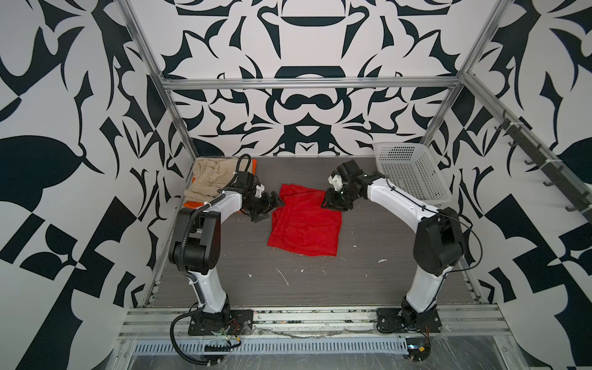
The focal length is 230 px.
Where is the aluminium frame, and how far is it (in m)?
(542, 153), 0.618 m
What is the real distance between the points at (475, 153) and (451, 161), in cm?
13.9
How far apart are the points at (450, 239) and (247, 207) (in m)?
0.602
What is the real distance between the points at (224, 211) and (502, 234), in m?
0.882
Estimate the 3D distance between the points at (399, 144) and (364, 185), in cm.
65.5
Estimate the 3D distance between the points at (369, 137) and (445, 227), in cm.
75.0
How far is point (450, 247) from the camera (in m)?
0.511
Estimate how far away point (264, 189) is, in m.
0.953
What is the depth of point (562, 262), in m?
0.597
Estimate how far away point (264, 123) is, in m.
1.128
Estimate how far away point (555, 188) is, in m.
0.584
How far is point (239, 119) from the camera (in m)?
1.121
